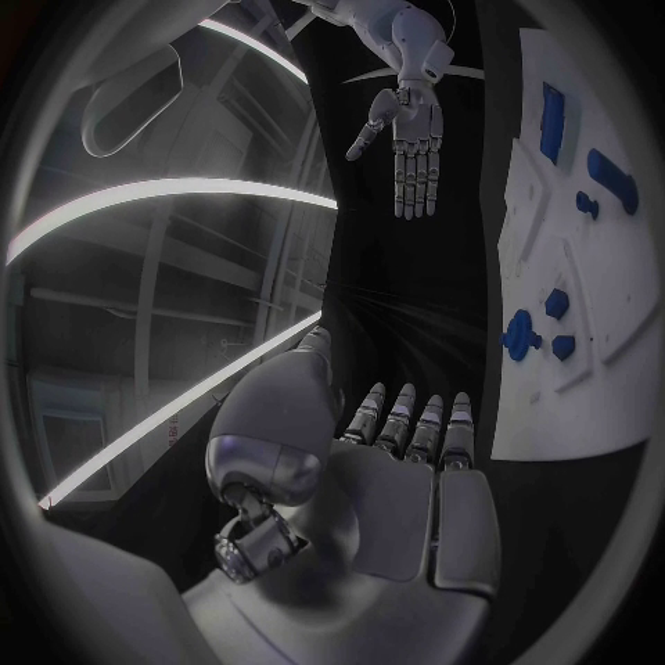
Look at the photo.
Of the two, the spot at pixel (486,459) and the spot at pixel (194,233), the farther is the spot at pixel (194,233).
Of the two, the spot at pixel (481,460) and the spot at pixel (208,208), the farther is the spot at pixel (208,208).
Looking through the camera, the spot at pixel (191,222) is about 1.55 metres away.
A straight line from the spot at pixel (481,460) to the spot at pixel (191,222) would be 2.47 metres long.
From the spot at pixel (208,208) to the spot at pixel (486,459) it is 2.55 metres.
